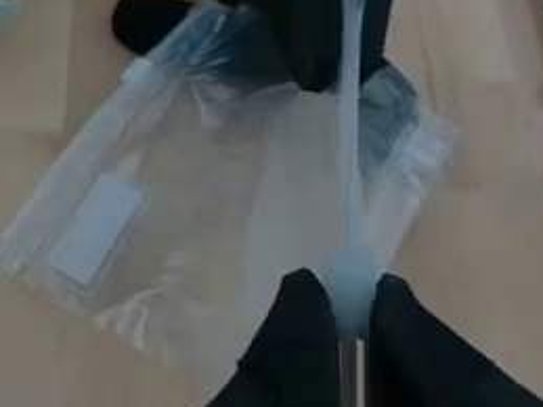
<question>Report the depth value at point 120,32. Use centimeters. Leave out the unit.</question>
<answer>34.7</answer>
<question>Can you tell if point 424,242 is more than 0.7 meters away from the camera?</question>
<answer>no</answer>
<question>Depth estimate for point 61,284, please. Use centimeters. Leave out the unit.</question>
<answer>29.0</answer>
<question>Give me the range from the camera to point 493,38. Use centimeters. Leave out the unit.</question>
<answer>41.8</answer>
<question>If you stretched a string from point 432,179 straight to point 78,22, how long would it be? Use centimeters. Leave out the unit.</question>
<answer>20.1</answer>
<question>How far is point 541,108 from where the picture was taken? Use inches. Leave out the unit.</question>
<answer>15.9</answer>
